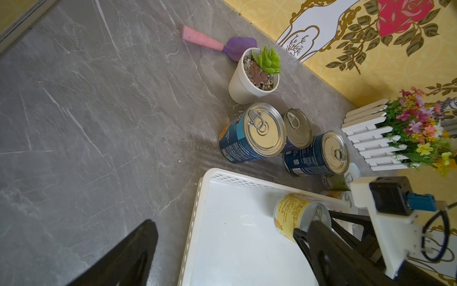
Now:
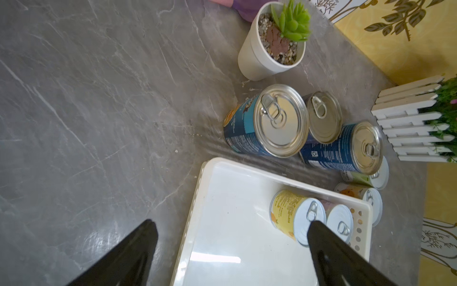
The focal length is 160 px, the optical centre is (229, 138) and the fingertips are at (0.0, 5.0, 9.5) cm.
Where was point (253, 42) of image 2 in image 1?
[240, 74]
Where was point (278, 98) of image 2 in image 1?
[261, 113]
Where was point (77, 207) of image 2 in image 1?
[92, 211]
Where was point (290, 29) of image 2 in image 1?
[266, 65]
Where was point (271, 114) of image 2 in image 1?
[256, 124]
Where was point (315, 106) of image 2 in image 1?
[290, 120]
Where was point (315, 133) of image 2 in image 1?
[292, 140]
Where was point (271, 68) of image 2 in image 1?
[255, 93]
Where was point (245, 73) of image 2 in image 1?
[234, 98]
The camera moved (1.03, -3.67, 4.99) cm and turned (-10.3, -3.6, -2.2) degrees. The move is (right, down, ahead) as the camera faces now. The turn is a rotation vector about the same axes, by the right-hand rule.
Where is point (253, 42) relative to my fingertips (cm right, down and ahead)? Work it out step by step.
Match in image 1: (240, 74)
Lens distortion: small
Corrected for the turn = (240, 74) rotated by (10.3, 3.6, 2.2) degrees = (255, 38)
Disparity in y = 38 - 42 = -4 px, too small to triangulate
Estimated depth: about 23.4 cm
Right of the camera: about 3.5 cm
Down from the camera: about -13.2 cm
From the fingertips = (right, down, depth) - fingertips = (3.5, -13.2, 23.4) - (0.0, 5.0, 9.5) = (3.5, -18.2, 13.9) cm
Would the fingertips close on that exact spot? no
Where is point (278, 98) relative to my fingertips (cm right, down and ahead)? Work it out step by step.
Match in image 1: (261, 113)
Lens distortion: small
Corrected for the turn = (261, 113) rotated by (10.3, 3.6, 2.2) degrees = (275, 83)
Disparity in y = 83 - 98 = -15 px
Pixels from centre = 83 - 138 = -55 px
Depth = (focal length * move down - pixels from centre * move ahead) / disparity = (160 * (-3.67) - (-55) * 4.99) / (-15) = (-587.2 - (-274.45)) / (-15) = -312.75 / (-15) = 20.9 cm
Right of the camera: about 6.5 cm
Down from the camera: about -4.9 cm
From the fingertips = (right, down, depth) - fingertips = (6.5, -4.9, 20.9) - (0.0, 5.0, 9.5) = (6.5, -9.9, 11.4) cm
Would the fingertips close on that exact spot? no
